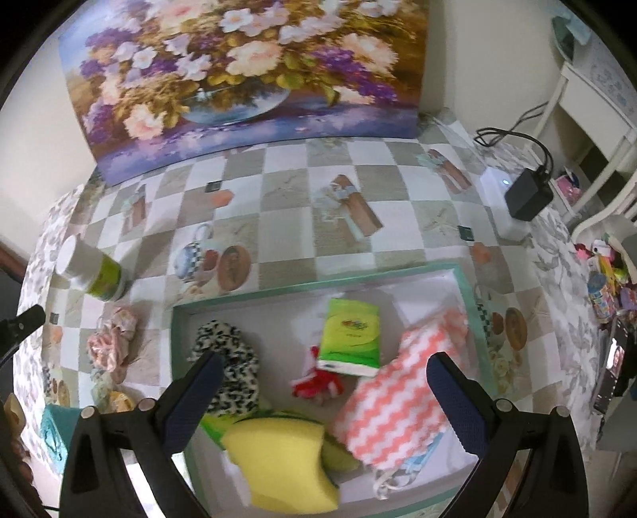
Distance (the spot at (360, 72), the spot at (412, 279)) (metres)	0.291
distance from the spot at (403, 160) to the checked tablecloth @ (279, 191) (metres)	0.184
